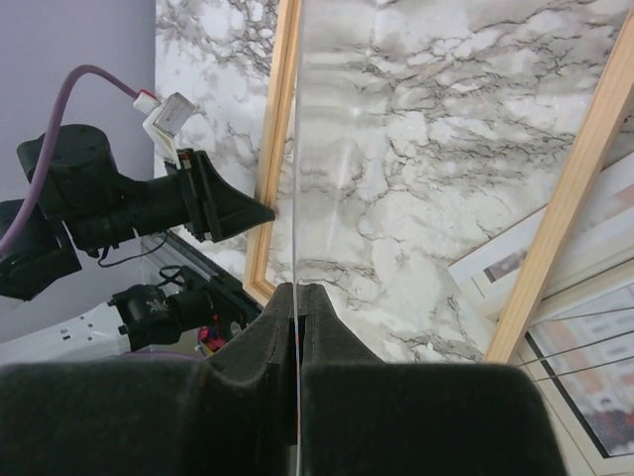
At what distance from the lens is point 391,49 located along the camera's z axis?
34.7 cm

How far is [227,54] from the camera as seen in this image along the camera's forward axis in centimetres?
52.3

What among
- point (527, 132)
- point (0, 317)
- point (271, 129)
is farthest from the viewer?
point (0, 317)

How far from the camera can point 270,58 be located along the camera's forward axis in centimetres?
46.2

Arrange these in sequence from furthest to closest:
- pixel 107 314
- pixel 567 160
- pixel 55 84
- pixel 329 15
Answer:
1. pixel 55 84
2. pixel 107 314
3. pixel 329 15
4. pixel 567 160

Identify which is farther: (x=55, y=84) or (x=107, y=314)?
(x=55, y=84)

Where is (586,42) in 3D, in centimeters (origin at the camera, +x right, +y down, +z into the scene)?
(17.2, -12.7, 24.7)

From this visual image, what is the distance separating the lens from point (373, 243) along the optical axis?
393mm

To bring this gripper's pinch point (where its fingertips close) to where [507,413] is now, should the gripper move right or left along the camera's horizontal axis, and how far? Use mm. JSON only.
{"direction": "right", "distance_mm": 21}

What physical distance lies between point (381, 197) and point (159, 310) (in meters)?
0.368

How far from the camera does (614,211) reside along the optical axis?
24.7cm

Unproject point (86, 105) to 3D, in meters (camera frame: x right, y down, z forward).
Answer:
(-0.409, -0.236, 0.675)

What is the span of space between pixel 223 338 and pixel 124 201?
1.055 feet

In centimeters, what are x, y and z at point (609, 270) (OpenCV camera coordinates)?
(19.0, 2.0, 25.2)

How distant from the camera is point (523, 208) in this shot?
28.8cm

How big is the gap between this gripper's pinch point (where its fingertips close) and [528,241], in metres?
0.210

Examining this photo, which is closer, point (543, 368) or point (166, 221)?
point (543, 368)

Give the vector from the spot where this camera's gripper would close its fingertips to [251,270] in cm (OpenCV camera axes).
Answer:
(-8.6, 2.1, 37.4)

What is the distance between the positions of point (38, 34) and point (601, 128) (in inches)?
29.69

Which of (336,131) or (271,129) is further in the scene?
(271,129)

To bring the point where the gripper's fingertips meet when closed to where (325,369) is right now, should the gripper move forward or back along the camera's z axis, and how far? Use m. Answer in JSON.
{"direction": "back", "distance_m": 0.115}

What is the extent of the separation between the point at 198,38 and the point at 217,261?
0.336 meters

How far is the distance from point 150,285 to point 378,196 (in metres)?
0.387

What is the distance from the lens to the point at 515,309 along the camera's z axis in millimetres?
290

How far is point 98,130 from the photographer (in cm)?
34.6

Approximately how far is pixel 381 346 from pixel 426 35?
29.5 centimetres

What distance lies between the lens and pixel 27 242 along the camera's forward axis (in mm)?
346
